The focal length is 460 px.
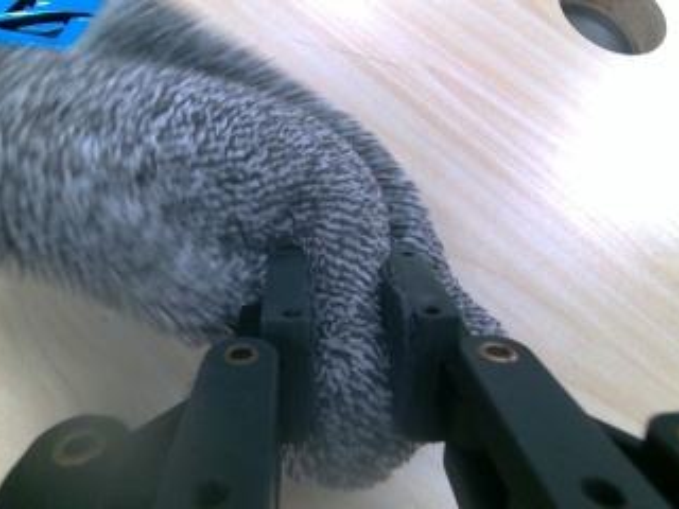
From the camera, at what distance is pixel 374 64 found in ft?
0.57

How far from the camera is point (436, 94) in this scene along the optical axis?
0.577 ft

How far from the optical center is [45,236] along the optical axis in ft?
0.26

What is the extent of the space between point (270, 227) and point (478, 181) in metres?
0.10

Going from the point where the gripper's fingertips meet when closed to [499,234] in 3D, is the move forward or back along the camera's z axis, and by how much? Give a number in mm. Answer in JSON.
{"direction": "forward", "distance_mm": 47}

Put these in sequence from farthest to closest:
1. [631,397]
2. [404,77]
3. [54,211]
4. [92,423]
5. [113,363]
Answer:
[404,77], [631,397], [113,363], [54,211], [92,423]

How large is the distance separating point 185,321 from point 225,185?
0.089 feet

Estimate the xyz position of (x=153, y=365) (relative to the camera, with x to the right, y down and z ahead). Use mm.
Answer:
(-51, 30, 122)

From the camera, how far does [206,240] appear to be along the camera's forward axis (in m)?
0.09

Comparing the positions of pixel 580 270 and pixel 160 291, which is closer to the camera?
pixel 160 291

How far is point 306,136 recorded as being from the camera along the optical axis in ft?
0.32

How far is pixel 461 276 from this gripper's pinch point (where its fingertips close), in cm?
5.5

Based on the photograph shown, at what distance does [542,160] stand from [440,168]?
0.133 ft

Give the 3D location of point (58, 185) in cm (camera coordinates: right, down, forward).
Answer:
(-5.0, -1.2, 7.8)

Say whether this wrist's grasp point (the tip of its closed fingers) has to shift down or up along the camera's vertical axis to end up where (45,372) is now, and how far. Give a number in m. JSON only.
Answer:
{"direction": "down", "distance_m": 0.025}

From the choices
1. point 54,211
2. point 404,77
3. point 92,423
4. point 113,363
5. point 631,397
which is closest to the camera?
point 92,423

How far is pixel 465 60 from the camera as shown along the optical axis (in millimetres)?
185

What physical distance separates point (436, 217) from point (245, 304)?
8.9cm

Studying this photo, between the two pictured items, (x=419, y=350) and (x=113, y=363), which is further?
(x=113, y=363)

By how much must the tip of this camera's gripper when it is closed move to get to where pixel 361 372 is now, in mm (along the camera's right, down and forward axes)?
(5, 14, -32)

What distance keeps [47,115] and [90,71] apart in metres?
0.01

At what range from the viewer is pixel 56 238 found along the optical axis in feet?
0.26

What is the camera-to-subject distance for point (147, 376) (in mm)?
120

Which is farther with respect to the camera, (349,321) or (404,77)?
(404,77)

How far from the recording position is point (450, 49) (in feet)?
0.61

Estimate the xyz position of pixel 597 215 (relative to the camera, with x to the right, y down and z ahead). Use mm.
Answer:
(91, -14, 171)
